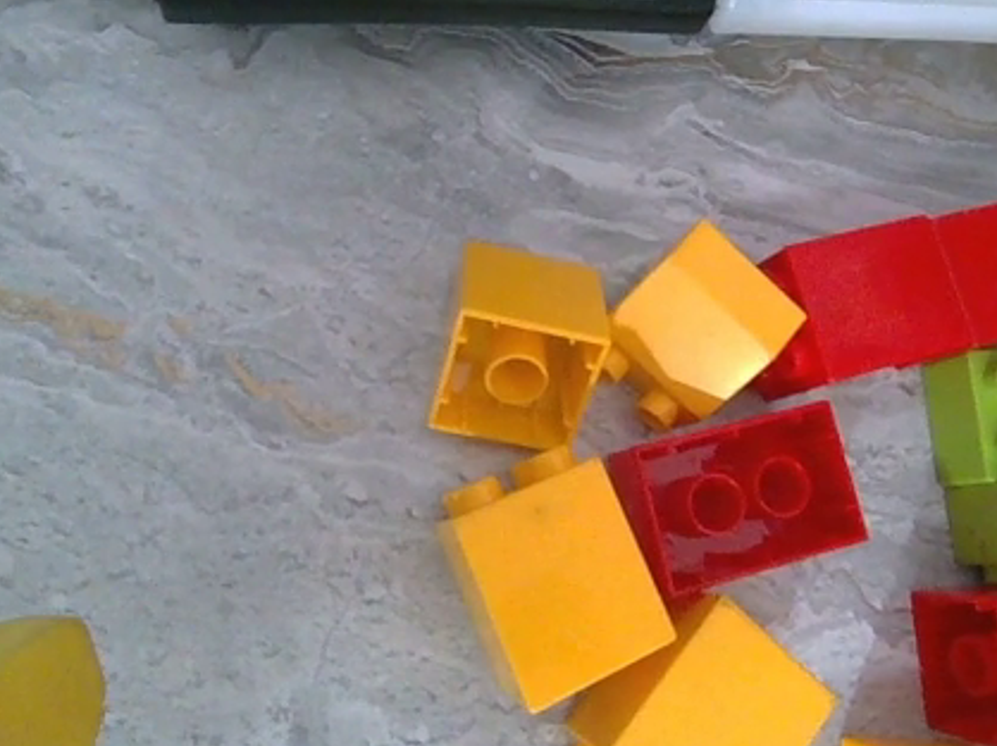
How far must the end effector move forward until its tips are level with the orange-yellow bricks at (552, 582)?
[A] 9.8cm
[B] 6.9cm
B
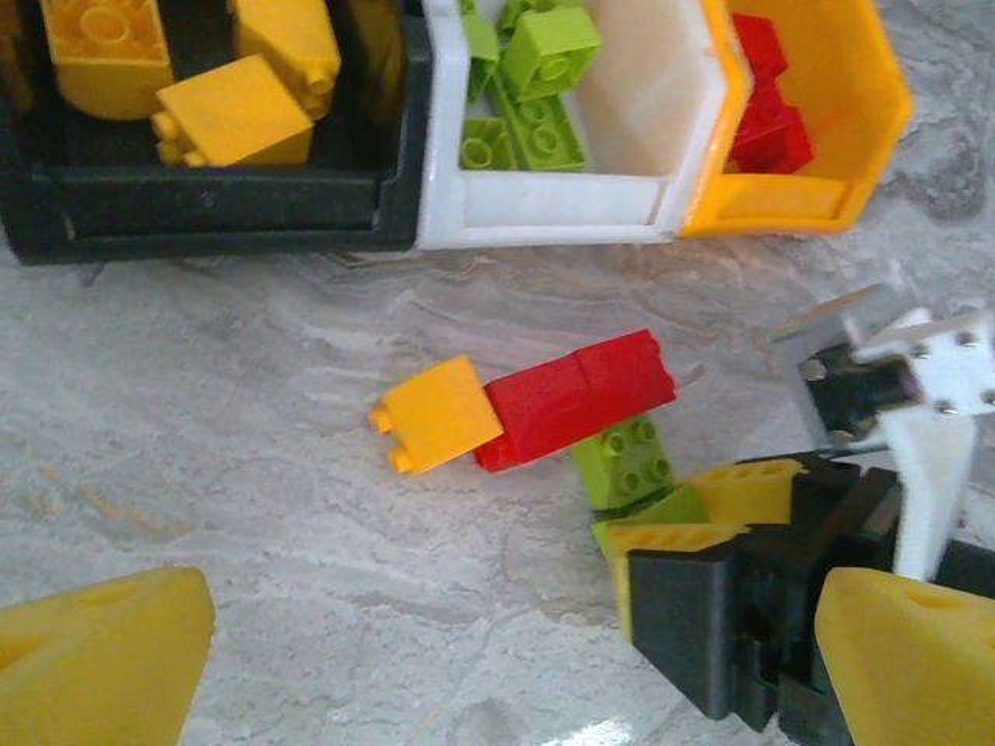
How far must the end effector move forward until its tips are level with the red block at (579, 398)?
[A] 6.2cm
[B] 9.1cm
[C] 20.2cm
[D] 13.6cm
D
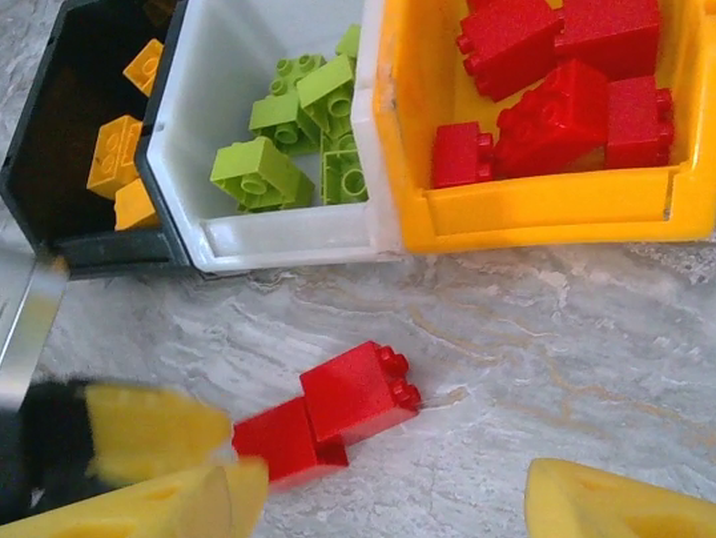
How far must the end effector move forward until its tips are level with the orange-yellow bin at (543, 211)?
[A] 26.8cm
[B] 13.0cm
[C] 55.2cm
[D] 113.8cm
B
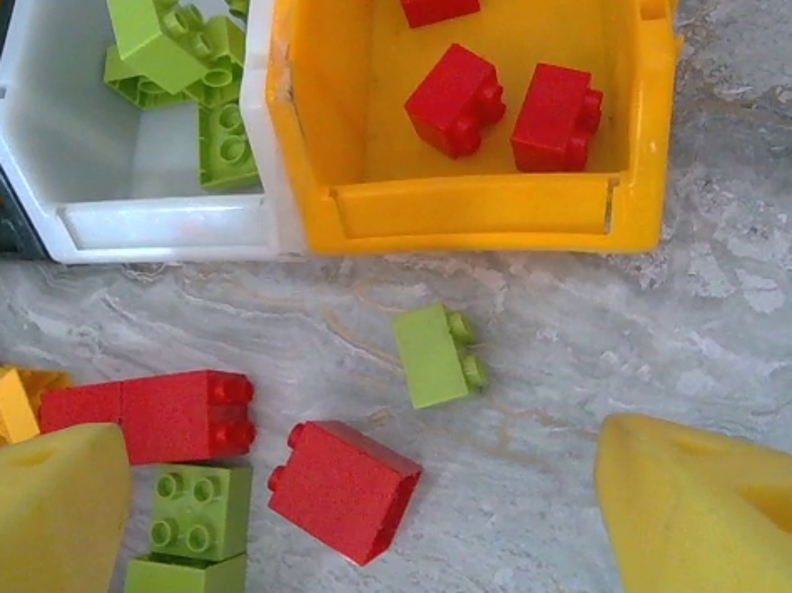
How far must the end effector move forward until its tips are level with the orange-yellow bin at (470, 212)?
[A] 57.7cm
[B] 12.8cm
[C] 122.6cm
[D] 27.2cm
B
